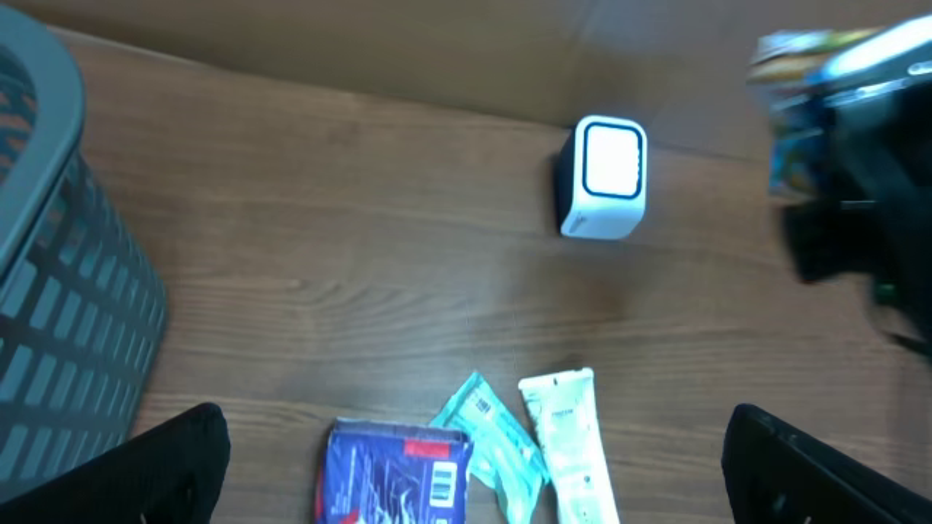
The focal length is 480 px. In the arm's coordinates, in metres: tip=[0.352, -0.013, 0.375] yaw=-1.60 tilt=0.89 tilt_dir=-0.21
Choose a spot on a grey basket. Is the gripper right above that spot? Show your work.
Grey basket: at (82, 288)
Going straight down, the gripper lands at: (378, 457)
Offset right in the picture ≈ -0.188 m
Offset up in the picture ≈ 0.088 m
Picture right, in the arm's axes = (cos(yaw), sin(yaw)) = (cos(-1.60), sin(-1.60)) = (-0.029, -1.000)
Picture up, in the arm's axes = (-sin(yaw), cos(yaw)) = (1.000, -0.029)
Move = offset right × picture right + offset up × picture up = -0.188 × (-0.029, -1.000) + 0.088 × (1.000, -0.029) = (0.093, 0.185) m
New position = tip + move = (0.352, -0.013) + (0.093, 0.185) = (0.445, 0.172) m
Distance to move = √(0.093² + 0.185²) = 0.207 m
Lined up (within 0.02 m)? 0.207 ≥ 0.02, so no
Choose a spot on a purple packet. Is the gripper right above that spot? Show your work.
Purple packet: at (396, 475)
Going straight down, the gripper lands at: (378, 457)
Offset right in the picture ≈ 0.016 m
Offset up in the picture ≈ -0.013 m
Picture right, in the arm's axes = (cos(yaw), sin(yaw)) = (cos(-1.60), sin(-1.60)) = (-0.029, -1.000)
Picture up, in the arm's axes = (-sin(yaw), cos(yaw)) = (1.000, -0.029)
Move = offset right × picture right + offset up × picture up = 0.016 × (-0.029, -1.000) + (-0.013) × (1.000, -0.029) = (-0.013, -0.016) m
New position = tip + move = (0.352, -0.013) + (-0.013, -0.016) = (0.339, -0.029) m
Distance to move = √((-0.013)² + (-0.016)²) = 0.021 m
Lined up (within 0.02 m)? 0.021 ≥ 0.02, so no
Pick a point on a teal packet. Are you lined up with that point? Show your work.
Teal packet: at (506, 465)
Going straight down, the gripper lands at: (378, 457)
Offset right in the picture ≈ 0.118 m
Offset up in the picture ≈ -0.004 m
Picture right, in the arm's axes = (cos(yaw), sin(yaw)) = (cos(-1.60), sin(-1.60)) = (-0.029, -1.000)
Picture up, in the arm's axes = (-sin(yaw), cos(yaw)) = (1.000, -0.029)
Move = offset right × picture right + offset up × picture up = 0.118 × (-0.029, -1.000) + (-0.004) × (1.000, -0.029) = (-0.007, -0.118) m
New position = tip + move = (0.352, -0.013) + (-0.007, -0.118) = (0.345, -0.131) m
Distance to move = √((-0.007)² + (-0.118)²) = 0.118 m
Lined up (within 0.02 m)? 0.118 ≥ 0.02, so no
